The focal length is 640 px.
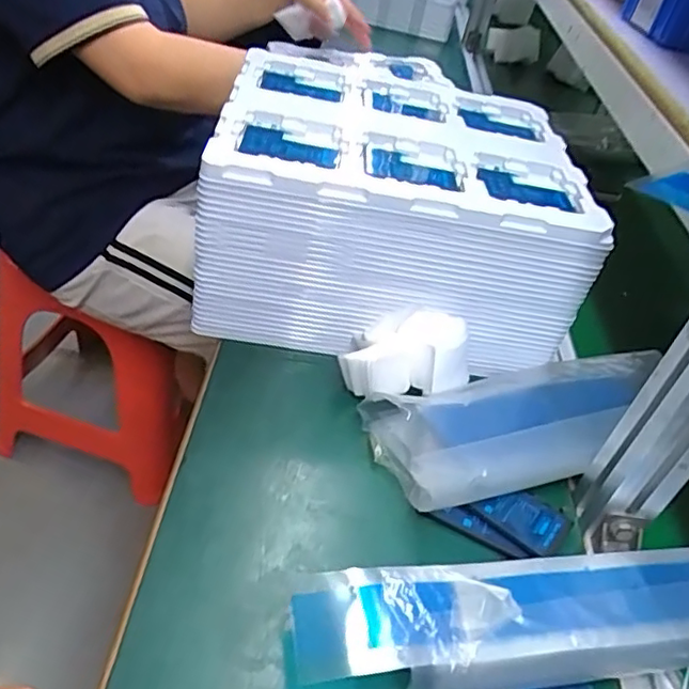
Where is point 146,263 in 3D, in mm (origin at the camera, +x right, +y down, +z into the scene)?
(-255, -105, 828)

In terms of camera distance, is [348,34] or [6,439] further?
[6,439]

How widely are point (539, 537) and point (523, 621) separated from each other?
0.298ft

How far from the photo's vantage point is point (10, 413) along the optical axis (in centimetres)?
115.7

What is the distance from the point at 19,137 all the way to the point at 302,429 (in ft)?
1.870

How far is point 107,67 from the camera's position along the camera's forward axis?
70.4 centimetres

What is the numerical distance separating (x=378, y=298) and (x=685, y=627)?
305 millimetres

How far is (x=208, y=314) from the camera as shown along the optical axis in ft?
1.770

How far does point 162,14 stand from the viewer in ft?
2.602

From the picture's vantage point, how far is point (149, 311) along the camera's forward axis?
87.1 centimetres

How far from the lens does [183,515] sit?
42.5cm

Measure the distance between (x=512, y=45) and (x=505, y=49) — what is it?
0.073 feet

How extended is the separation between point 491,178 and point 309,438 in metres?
0.264

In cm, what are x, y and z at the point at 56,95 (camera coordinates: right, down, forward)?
(-32.1, -27.7, 71.9)

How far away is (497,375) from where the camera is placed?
1.848 ft

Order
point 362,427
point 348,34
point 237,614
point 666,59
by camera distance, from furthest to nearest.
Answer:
point 348,34 → point 666,59 → point 362,427 → point 237,614

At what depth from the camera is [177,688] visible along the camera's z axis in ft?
1.117

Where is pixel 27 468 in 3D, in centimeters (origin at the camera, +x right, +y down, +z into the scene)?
(-64.9, 25.4, 131.4)

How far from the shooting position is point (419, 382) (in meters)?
0.510

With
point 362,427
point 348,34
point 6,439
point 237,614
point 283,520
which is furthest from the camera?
point 6,439

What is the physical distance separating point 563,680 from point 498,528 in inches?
4.19

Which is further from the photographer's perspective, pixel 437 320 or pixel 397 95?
pixel 397 95
